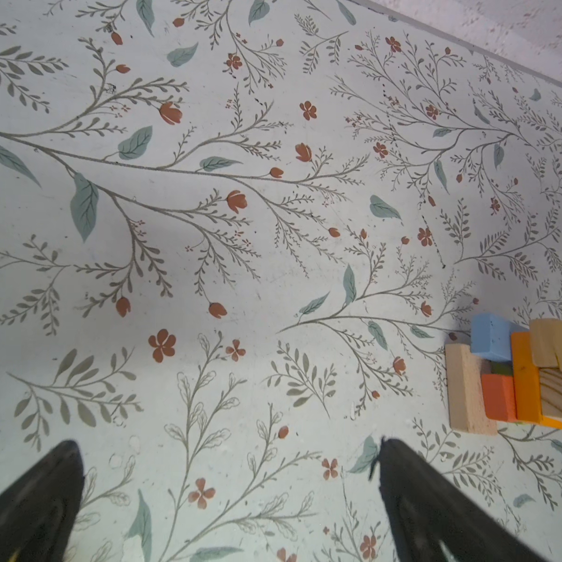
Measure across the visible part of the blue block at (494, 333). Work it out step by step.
Actual size: about 3.3 cm
Edge pixels: (484, 358), (502, 317)
Apparent size = sqrt((502 - 484)^2 + (358 - 317)^2) = 45 px
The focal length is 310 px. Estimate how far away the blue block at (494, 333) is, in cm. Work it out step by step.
Depth = focal length * actual size / apparent size = 310 * 3.3 / 45 = 22.7 cm
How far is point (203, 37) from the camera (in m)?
0.250
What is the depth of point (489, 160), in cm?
32.9
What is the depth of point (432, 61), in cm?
33.9
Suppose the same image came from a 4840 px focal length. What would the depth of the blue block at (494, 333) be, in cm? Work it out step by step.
Depth = focal length * actual size / apparent size = 4840 * 3.3 / 45 = 354.9 cm
